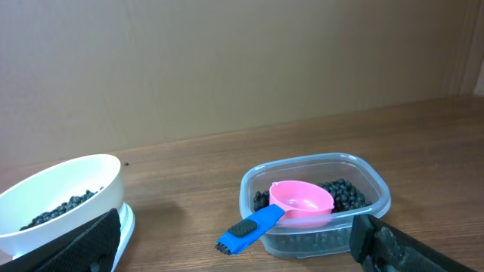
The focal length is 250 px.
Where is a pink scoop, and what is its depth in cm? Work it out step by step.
Location: (305, 200)
Opposite edges: (269, 199), (333, 199)
Apparent size = 333 - 269 = 64 px
True size ≈ 7.4 cm
Distance = focal length · true size / apparent size = 250 · 7.4 / 64 = 28.9 cm
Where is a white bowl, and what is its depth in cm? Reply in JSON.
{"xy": [89, 172], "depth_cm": 40.1}
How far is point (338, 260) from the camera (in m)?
0.272
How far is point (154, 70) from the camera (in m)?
0.565
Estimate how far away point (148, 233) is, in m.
0.362
